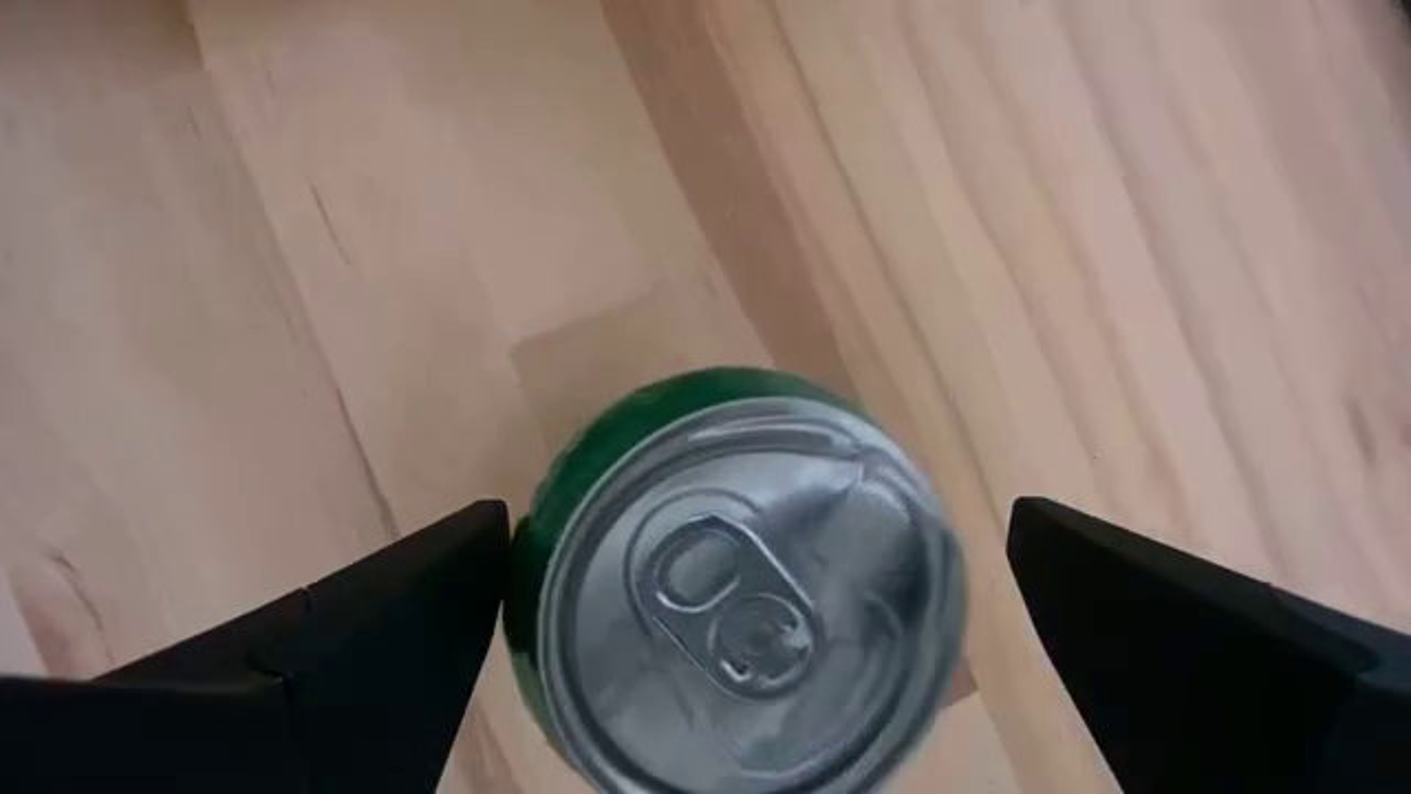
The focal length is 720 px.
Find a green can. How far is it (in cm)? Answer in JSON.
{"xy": [737, 598], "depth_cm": 9.0}
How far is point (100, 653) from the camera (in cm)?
18.3
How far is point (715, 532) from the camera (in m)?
0.089
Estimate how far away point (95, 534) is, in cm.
18.4
